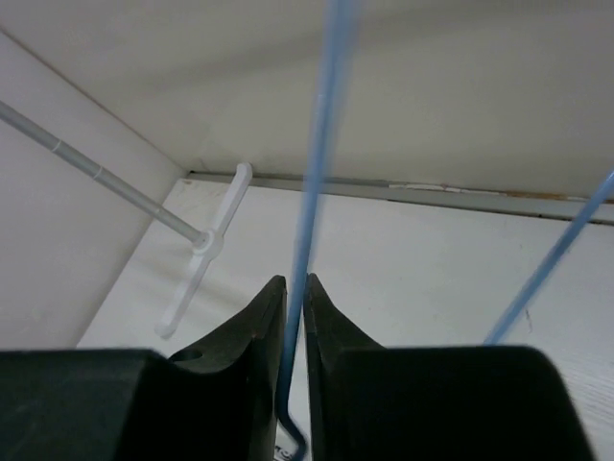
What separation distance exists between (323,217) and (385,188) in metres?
0.110

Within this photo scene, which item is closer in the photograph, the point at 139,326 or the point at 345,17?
the point at 345,17

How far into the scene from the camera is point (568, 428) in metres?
0.030

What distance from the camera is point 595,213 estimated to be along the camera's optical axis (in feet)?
1.340

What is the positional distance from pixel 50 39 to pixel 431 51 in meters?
0.661

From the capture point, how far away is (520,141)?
398mm

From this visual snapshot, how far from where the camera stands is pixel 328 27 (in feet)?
1.220

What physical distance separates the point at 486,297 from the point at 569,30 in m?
0.267

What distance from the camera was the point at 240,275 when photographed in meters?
0.663

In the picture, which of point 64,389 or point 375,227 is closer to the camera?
point 64,389

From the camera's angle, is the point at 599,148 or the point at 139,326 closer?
the point at 599,148

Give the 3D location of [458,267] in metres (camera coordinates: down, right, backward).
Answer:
(0.042, 0.182, -0.461)

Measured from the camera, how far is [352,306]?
51.3cm

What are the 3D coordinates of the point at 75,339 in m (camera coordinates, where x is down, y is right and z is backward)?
(0.242, -0.534, -0.858)

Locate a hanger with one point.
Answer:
(321, 144)

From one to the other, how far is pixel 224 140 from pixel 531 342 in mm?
585

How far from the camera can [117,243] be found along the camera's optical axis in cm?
89.4

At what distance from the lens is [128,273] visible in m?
0.877
